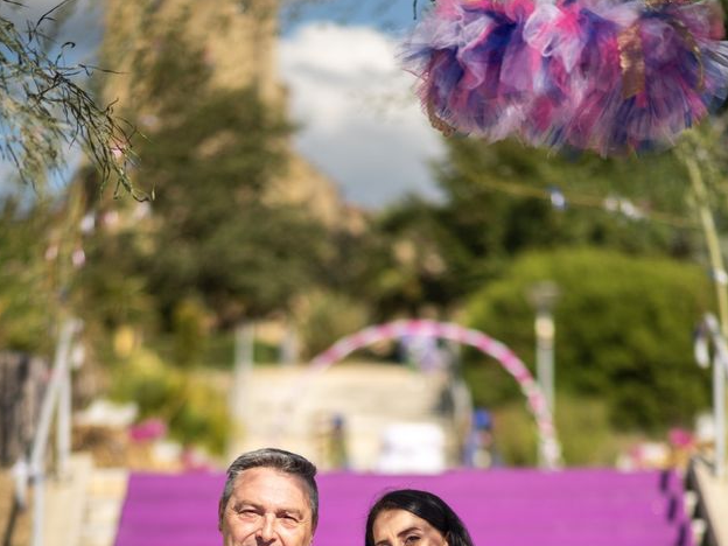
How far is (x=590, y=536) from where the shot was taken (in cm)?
750

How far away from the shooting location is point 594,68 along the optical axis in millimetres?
3450

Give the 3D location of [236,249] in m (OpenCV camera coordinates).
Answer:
(-3.17, -0.59, 36.19)

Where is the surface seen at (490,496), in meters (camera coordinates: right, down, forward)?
(0.68, 1.20, 7.83)

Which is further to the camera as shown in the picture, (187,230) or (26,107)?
(187,230)

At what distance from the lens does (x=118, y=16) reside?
28.3 ft

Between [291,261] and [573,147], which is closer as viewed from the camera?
[573,147]

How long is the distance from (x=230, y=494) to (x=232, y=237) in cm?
3294

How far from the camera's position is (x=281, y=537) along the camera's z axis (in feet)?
11.5

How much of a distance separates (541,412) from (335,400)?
15.9 metres

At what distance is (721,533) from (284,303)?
31538 millimetres

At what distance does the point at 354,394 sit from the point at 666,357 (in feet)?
38.0

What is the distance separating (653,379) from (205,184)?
14.4 metres

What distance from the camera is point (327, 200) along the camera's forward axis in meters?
77.6

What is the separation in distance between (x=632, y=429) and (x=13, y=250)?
15274mm

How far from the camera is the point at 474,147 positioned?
33.5 m

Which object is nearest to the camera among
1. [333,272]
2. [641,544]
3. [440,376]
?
[641,544]

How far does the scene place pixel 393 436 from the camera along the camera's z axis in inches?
522

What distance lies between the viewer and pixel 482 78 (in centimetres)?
349

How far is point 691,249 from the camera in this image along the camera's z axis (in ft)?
113

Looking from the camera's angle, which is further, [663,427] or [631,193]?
[663,427]

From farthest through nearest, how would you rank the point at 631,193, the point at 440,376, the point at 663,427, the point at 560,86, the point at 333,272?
the point at 333,272
the point at 440,376
the point at 663,427
the point at 631,193
the point at 560,86

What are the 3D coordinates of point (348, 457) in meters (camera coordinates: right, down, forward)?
(-0.23, 2.75, 21.70)
